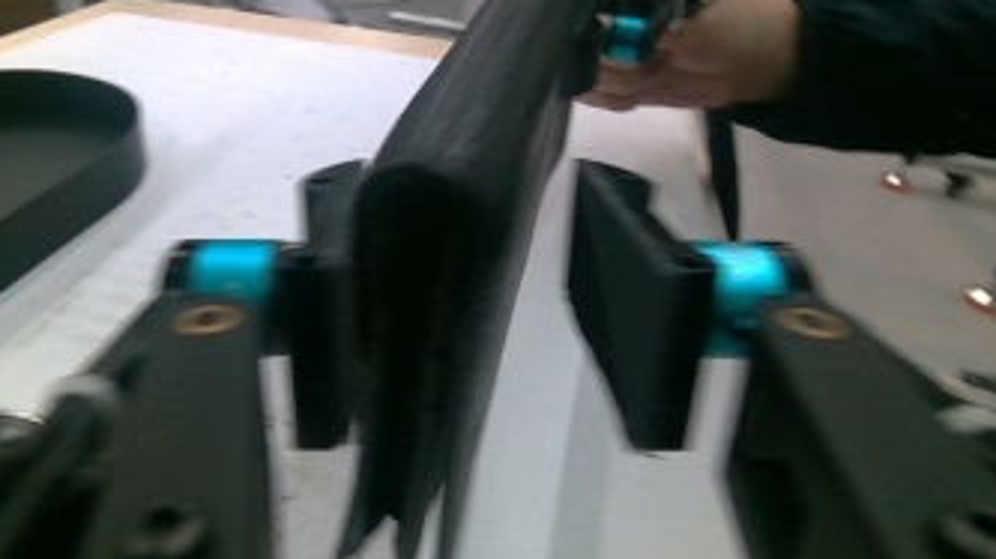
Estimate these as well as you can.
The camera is 17.5 cm above the table.
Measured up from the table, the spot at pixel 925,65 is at 7.7 cm.
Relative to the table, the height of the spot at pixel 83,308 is 0.0 cm.
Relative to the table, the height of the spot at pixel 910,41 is 8.8 cm.
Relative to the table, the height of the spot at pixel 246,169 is 0.0 cm.
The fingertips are 11.0 cm off the table.
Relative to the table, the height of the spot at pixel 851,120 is 4.4 cm.
